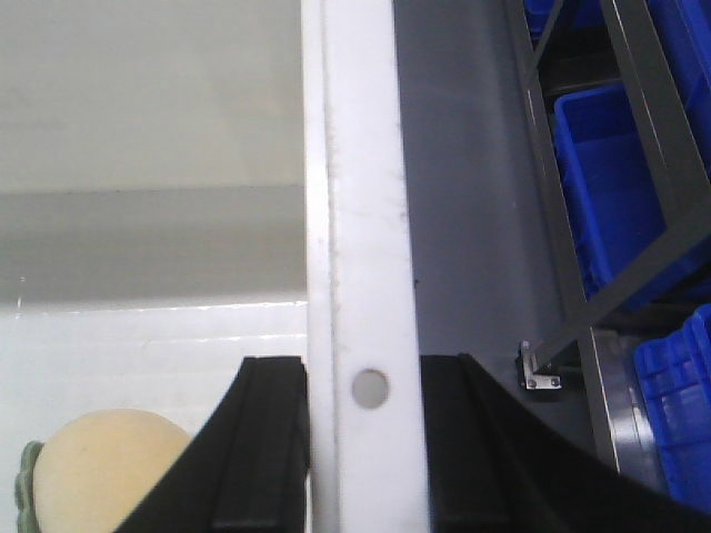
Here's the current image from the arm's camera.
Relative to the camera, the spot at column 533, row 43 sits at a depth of 55in.
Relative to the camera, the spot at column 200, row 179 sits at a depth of 12in.
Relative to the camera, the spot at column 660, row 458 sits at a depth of 27in.
